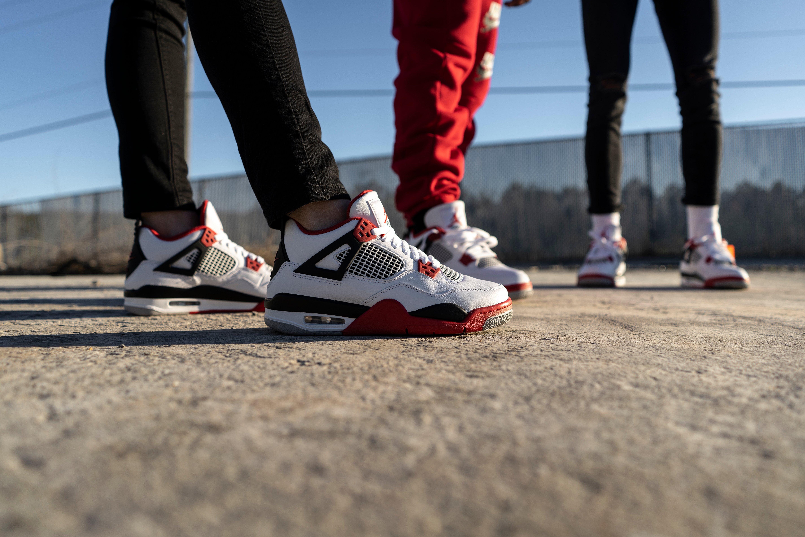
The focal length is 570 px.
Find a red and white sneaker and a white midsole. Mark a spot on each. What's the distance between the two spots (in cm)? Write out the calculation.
Red and white sneaker: pixel (372, 282), depth ~ 67.5 cm
White midsole: pixel (181, 307), depth ~ 91.2 cm
Offset in the image plane ~ 32.3 cm
Depth offset = 91.2 - 67.5 = 23.7 cm
Distance = sqrt(offset in the image plane**2 + depth offset**2) = sqrt(32.3**2 + 23.7**2) = 40.1 cm
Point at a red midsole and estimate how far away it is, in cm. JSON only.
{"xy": [418, 326], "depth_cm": 66.4}
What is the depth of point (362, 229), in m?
0.681
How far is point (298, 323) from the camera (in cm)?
67.7
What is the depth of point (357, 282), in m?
0.675
